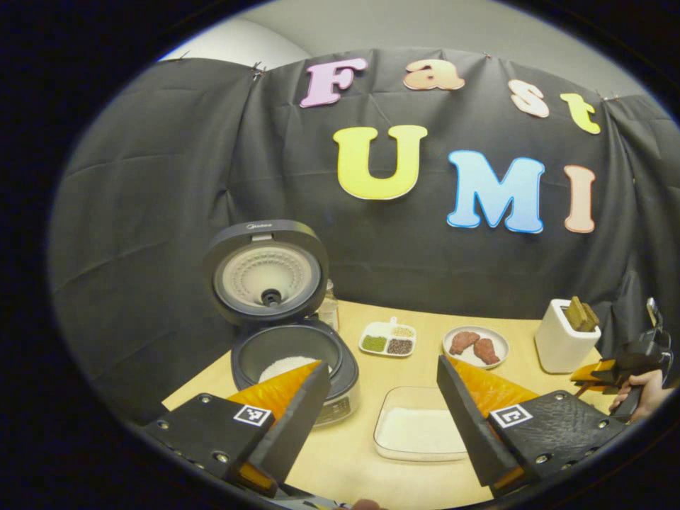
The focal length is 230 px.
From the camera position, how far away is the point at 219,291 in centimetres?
41.6

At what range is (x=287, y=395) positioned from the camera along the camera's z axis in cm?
9.4

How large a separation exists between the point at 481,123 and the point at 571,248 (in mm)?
700

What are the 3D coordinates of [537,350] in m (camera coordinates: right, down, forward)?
(0.639, 0.370, 0.473)

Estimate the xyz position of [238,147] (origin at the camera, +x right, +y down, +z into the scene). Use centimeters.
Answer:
(-54.9, -61.0, 95.5)

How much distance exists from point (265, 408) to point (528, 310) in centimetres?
107.3

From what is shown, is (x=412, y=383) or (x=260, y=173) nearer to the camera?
(x=412, y=383)

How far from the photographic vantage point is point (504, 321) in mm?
692

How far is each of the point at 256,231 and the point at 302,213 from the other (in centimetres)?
62.9

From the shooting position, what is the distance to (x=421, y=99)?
0.656 m

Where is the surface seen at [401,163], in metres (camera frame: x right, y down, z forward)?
(0.217, -0.394, 0.761)

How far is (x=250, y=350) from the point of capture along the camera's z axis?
0.448 m

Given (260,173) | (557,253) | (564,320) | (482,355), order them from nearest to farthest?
(564,320), (482,355), (557,253), (260,173)

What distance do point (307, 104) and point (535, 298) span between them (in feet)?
4.683

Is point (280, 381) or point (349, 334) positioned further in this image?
point (349, 334)

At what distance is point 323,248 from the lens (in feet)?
1.441

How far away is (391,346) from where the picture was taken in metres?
0.655

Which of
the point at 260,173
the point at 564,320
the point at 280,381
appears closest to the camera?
the point at 280,381

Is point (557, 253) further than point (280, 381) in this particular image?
Yes

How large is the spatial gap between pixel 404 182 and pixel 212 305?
106.7cm

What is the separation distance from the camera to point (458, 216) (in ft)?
2.421

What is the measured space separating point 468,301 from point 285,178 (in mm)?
998

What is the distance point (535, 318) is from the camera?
69.6cm
